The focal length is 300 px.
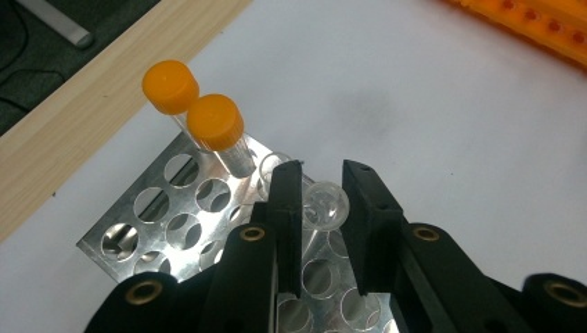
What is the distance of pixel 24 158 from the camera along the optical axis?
26.6 cm

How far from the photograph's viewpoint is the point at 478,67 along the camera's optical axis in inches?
10.91

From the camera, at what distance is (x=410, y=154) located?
0.25 metres

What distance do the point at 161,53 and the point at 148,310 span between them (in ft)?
1.01

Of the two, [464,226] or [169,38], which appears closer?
[464,226]

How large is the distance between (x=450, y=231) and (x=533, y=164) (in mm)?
96

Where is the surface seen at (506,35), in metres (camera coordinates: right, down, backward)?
(0.206, -0.127, -0.289)

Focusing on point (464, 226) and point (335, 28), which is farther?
point (335, 28)

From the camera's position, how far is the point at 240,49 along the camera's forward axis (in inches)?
11.11

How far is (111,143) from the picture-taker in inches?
9.85

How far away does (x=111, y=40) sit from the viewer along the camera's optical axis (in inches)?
43.38

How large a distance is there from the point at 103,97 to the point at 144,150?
0.291 feet

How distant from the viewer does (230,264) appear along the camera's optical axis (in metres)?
0.06

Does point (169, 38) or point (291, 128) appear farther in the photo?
point (169, 38)

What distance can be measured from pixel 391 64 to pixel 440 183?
0.386 ft

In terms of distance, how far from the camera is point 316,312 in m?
0.14

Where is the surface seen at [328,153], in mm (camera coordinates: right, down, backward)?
(29, -11, -249)
